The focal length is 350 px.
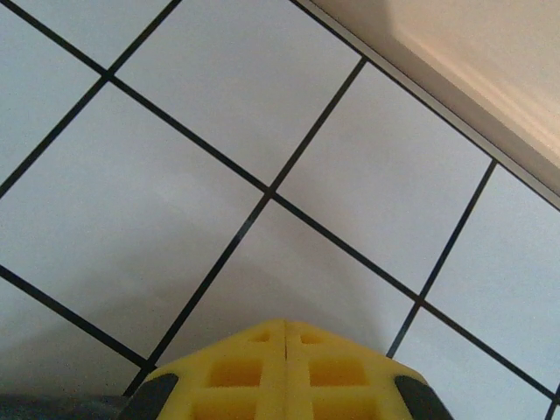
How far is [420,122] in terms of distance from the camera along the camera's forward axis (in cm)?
20.0

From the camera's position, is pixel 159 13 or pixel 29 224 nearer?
pixel 29 224

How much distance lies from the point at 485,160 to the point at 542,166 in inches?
1.38

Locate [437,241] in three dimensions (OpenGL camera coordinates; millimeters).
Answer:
(89, -17, -192)

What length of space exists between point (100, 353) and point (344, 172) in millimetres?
147

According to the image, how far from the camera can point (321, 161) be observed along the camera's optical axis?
0.19 m

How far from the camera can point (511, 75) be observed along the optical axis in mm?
174

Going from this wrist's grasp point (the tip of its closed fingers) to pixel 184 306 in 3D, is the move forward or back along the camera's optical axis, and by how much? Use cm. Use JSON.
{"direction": "forward", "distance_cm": 7.0}

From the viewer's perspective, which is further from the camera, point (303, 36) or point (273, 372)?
point (303, 36)

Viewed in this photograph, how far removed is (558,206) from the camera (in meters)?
0.21

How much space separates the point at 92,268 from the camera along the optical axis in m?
0.16

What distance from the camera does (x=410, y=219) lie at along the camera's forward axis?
0.19 m

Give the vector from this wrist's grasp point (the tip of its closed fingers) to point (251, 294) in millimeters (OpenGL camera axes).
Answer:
(-15, -6, -76)

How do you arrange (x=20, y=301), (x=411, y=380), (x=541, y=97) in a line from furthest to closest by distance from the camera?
(x=541, y=97)
(x=20, y=301)
(x=411, y=380)

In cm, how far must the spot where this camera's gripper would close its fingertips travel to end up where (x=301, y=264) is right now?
8.4

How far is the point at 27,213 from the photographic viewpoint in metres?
0.16

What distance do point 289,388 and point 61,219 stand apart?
14.4 cm

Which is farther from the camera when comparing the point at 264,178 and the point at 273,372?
the point at 264,178

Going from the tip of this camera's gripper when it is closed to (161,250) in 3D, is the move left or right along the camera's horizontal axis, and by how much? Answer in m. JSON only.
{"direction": "left", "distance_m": 0.057}

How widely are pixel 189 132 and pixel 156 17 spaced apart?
2.55 inches

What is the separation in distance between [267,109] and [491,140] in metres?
0.14

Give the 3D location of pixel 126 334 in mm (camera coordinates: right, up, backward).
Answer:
(-69, -56, -157)

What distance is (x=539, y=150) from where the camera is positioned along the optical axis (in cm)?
20.0

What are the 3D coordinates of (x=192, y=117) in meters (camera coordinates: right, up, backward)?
(-0.044, 0.048, -0.176)

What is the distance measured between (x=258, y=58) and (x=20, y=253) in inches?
5.90

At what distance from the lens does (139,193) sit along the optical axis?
166 millimetres

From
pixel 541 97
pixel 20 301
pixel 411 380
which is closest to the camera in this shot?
pixel 411 380
